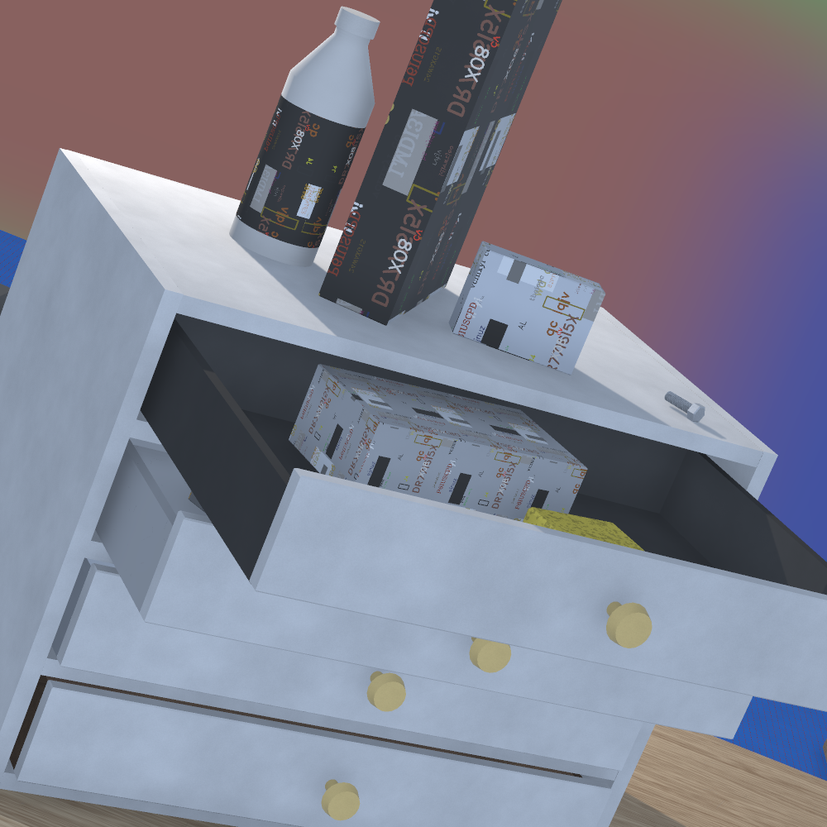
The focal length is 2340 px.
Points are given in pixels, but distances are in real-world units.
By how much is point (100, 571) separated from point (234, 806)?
0.221 meters

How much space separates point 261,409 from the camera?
1633mm

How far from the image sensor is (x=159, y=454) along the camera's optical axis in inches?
69.17

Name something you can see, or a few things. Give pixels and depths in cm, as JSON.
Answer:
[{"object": "bolt", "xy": [686, 407], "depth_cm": 172.4}]

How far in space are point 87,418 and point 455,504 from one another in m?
0.253

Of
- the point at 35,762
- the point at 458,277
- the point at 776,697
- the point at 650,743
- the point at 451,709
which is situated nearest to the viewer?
the point at 776,697

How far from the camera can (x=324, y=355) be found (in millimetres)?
1633

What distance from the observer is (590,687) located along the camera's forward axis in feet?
5.238

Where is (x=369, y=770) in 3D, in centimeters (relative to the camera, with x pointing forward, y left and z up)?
(168.9, 3.2, -25.7)

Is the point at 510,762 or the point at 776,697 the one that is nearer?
the point at 776,697

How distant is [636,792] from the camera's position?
2.027 meters

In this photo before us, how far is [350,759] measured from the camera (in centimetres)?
167.9

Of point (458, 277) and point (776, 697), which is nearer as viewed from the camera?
point (776, 697)

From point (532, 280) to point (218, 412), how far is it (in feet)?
1.108

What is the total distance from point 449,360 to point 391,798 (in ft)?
1.092

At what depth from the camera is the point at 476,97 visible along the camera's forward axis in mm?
1590

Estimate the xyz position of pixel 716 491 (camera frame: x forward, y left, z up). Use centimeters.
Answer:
(172.7, -22.3, -5.8)

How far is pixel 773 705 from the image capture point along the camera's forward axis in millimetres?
5054
